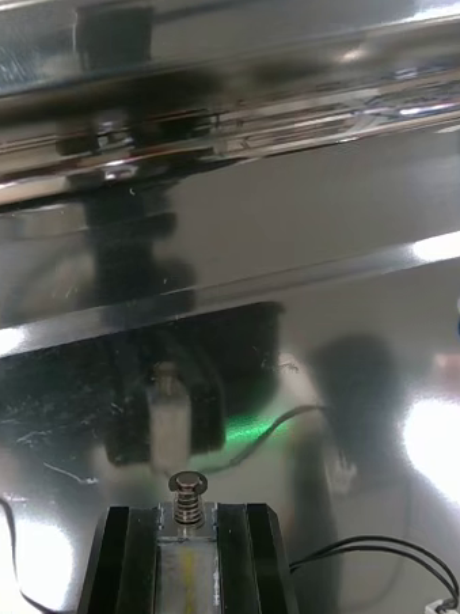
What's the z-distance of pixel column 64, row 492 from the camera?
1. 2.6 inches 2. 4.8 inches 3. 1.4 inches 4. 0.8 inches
2.
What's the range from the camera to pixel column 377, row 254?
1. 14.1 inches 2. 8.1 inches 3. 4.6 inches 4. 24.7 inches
3.
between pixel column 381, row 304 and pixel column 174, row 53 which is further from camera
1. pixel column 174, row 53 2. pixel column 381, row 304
2.
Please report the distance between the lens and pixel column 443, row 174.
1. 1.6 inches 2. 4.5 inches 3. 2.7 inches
2.
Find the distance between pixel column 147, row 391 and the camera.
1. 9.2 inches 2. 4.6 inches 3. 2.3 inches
2.
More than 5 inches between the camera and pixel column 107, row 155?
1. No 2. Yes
1.
